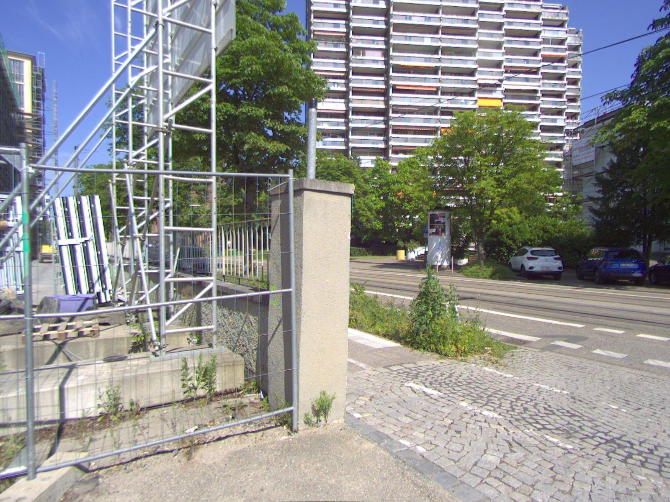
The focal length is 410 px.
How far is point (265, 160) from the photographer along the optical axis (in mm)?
14427

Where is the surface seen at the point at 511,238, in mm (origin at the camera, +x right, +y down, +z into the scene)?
(12491, -826, 29565)

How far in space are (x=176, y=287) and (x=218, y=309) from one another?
1051mm

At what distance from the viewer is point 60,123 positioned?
352 cm

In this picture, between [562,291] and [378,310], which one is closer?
[378,310]

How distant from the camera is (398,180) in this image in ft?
159

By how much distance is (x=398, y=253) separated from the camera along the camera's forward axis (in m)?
43.8

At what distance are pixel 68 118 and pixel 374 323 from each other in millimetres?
6022

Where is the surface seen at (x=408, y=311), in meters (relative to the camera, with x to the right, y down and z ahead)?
(1.22, 0.96, 6.85)

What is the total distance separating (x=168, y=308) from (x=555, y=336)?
668cm

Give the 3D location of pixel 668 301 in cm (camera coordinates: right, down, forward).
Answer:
(930, 137, 1174)

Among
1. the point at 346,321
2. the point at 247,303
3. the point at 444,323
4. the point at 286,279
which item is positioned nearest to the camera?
the point at 286,279

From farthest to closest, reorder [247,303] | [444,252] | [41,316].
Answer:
[444,252], [41,316], [247,303]

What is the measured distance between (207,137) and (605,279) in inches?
804

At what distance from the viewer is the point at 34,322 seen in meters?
5.20

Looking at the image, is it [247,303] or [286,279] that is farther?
[247,303]

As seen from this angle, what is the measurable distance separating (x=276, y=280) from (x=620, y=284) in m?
18.3

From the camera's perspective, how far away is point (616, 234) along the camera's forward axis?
83.6ft

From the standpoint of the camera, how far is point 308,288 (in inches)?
131

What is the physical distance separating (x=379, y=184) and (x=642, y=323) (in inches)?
1665

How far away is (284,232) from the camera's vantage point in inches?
129

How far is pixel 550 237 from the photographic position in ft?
88.5
